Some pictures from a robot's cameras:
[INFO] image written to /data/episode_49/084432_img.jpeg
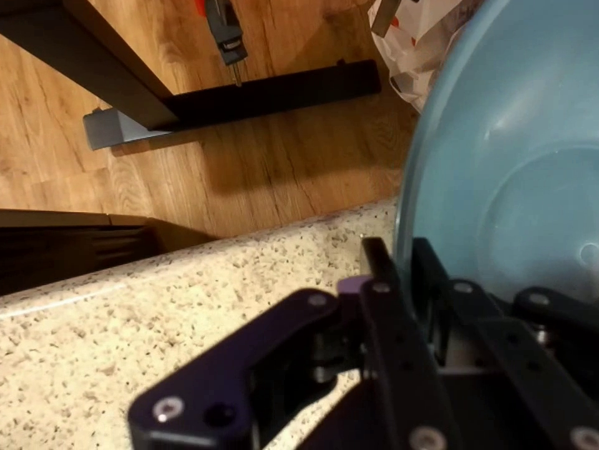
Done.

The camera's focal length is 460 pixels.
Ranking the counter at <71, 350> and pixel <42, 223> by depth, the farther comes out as pixel <42, 223>.
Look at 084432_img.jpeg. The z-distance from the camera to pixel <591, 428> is 72 mm.
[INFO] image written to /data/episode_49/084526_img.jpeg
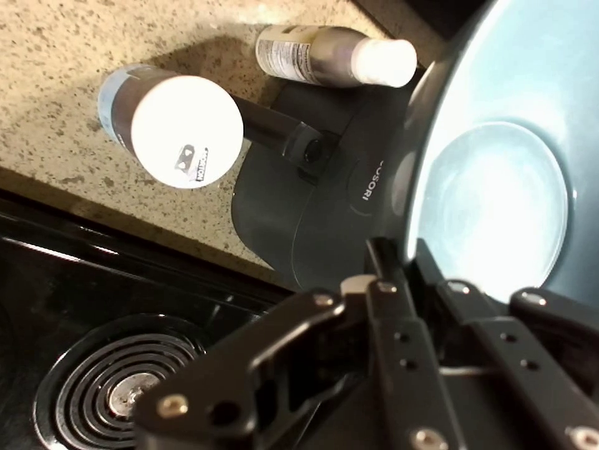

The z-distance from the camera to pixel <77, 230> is 432 mm.
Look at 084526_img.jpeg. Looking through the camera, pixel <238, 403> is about 86 mm away.
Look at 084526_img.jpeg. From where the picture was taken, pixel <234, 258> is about 570 mm away.
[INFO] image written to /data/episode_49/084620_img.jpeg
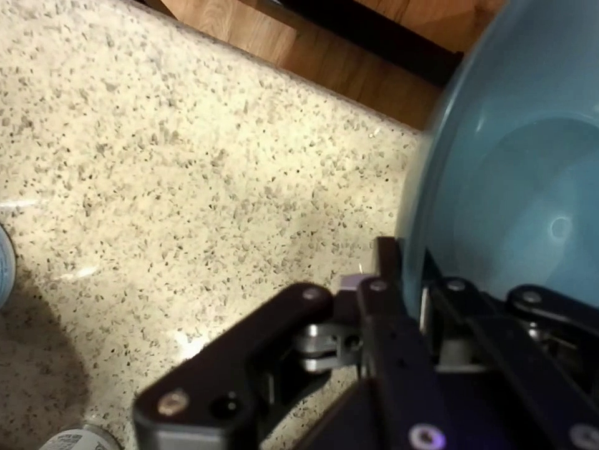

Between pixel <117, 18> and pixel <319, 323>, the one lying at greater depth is pixel <117, 18>.
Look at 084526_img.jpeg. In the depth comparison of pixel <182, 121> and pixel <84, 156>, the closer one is pixel <182, 121>.
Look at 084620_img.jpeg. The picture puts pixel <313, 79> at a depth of 1094 mm.
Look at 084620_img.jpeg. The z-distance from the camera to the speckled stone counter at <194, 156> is 294 mm.
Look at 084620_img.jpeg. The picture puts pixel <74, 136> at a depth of 294 mm.
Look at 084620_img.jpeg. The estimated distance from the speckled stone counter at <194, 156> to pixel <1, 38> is 136 mm.
